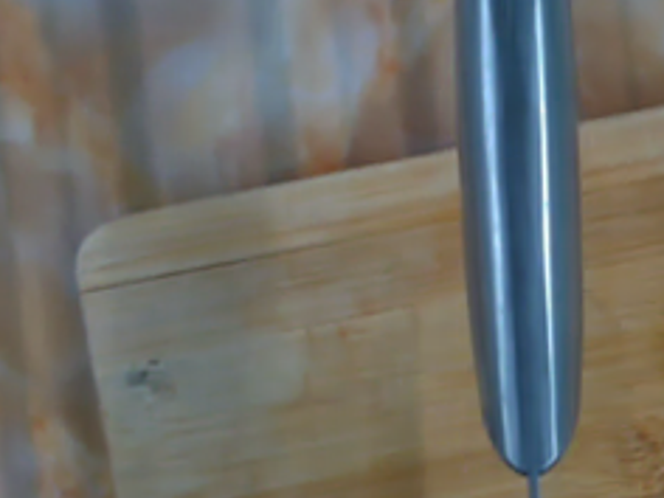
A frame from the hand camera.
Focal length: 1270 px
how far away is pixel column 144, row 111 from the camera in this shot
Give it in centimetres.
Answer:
37.0 cm
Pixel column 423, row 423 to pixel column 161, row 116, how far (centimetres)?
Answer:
11.4 cm
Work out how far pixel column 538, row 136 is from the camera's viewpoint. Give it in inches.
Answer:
6.7 in
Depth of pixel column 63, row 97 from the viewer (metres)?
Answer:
0.374 m
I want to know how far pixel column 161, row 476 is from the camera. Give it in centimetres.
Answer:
34.8 cm
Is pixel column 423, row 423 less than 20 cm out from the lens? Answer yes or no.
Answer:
No
